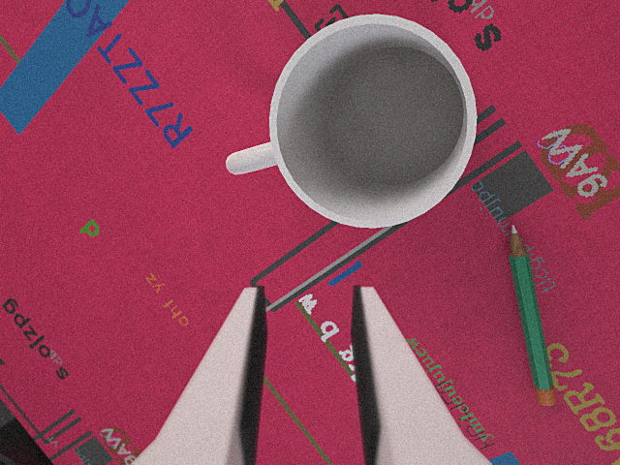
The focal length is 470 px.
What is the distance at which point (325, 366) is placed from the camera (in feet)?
0.982

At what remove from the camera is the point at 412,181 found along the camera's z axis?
249 mm

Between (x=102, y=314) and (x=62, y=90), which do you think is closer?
(x=62, y=90)

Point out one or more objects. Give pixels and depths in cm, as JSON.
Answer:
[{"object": "pencil", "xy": [531, 321], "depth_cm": 24.6}, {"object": "mug", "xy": [369, 122], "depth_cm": 24.8}]

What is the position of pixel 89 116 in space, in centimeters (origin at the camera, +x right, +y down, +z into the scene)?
(-14.0, -7.4, 30.0)

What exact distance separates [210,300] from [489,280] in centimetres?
17.3

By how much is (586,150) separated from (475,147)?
5.1 centimetres

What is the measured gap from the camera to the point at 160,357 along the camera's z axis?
0.336m

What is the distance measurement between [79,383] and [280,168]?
0.285m

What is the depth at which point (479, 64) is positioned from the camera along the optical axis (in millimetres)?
230

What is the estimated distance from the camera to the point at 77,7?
282 mm

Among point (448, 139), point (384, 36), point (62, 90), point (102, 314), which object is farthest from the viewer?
point (102, 314)

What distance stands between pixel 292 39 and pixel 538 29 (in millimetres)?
120

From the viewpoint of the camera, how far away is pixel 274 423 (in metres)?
0.323

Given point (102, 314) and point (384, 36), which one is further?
point (102, 314)

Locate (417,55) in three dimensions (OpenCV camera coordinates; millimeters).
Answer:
(53, -87, 233)

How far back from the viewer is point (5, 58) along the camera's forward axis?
30.7 cm

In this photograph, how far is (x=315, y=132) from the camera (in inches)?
9.06
